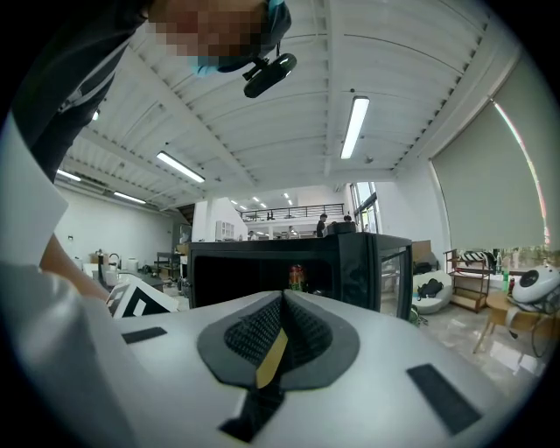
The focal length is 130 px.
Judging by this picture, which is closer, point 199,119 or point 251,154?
point 199,119

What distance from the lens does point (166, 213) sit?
5.371 metres

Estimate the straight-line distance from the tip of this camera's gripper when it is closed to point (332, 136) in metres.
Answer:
2.926

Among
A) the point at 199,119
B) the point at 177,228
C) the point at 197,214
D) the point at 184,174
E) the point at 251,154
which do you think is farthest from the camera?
the point at 177,228

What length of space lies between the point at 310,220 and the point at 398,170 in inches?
161.69

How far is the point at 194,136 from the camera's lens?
6.969 ft

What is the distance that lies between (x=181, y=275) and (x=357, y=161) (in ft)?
20.666

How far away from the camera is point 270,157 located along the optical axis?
3082mm

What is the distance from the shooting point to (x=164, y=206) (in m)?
4.892

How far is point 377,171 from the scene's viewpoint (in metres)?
3.429

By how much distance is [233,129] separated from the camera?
2.136 meters

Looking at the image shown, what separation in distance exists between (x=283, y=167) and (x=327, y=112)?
6.285 ft

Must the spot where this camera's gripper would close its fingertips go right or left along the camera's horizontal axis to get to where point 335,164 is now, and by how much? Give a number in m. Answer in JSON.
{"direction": "right", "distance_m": 1.499}

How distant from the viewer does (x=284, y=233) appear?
6381 mm

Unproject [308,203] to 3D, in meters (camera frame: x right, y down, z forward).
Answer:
(1.276, -0.954, 6.321)

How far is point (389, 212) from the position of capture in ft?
12.632

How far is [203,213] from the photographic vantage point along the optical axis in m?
4.782

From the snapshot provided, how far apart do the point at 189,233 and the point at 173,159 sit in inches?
162.92

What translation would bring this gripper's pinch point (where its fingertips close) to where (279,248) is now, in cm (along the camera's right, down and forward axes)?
(0.1, 0.0, 15.7)

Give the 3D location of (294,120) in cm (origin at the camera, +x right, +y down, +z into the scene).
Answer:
(21.8, -185.0, 201.6)

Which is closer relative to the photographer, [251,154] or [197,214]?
[251,154]

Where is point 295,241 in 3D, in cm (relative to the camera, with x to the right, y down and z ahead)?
(2.5, 3.5, 25.4)

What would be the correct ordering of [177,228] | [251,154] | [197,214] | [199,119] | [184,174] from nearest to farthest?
[199,119] → [251,154] → [184,174] → [197,214] → [177,228]

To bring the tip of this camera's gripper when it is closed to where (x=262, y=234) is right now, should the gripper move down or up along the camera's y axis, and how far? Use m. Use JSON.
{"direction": "down", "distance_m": 0.515}

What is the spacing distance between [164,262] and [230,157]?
212.30 inches

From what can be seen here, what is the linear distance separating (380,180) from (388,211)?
1260 millimetres
